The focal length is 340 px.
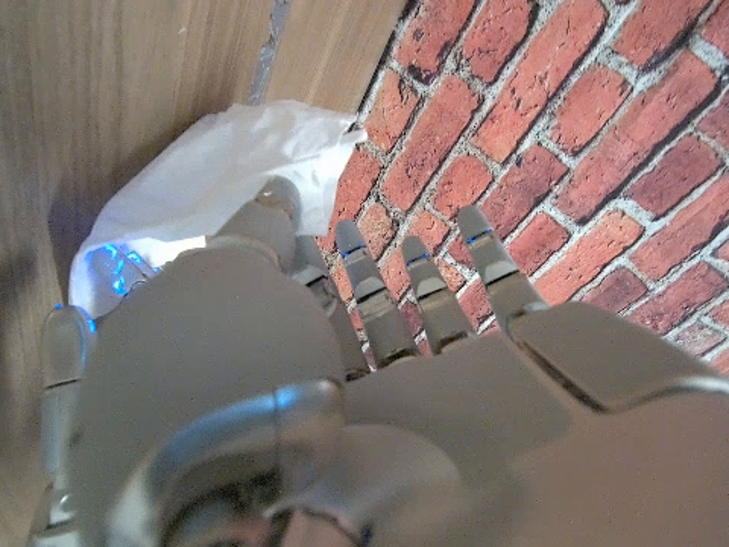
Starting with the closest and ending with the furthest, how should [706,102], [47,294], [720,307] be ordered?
[47,294] → [706,102] → [720,307]

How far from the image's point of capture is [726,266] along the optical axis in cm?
43.8

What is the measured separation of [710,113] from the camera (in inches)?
15.02

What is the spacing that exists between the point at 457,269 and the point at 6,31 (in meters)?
0.511

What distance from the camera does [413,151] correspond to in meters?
0.486

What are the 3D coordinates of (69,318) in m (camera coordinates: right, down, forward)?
(-0.115, 0.016, 0.132)

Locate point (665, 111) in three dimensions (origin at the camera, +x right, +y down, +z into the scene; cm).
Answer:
(34.6, -17.0, 39.1)

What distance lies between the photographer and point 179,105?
185 mm

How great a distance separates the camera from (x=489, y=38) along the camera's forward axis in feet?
1.347

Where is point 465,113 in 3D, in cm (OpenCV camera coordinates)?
(13.3, -19.3, 44.8)

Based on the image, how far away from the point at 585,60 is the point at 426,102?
0.184m

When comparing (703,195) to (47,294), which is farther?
(703,195)

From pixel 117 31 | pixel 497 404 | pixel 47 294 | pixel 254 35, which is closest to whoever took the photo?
pixel 497 404

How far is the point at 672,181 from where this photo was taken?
1.367 ft

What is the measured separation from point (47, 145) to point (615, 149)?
528mm

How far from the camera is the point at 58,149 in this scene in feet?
0.459

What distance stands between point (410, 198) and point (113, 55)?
41.4cm

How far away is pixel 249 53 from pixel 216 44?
0.033 m

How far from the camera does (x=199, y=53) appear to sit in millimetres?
179

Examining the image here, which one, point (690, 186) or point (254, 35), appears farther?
point (690, 186)

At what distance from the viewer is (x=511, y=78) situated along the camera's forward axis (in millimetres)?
420

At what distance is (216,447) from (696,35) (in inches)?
21.53

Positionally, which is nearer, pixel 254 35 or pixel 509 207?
pixel 254 35
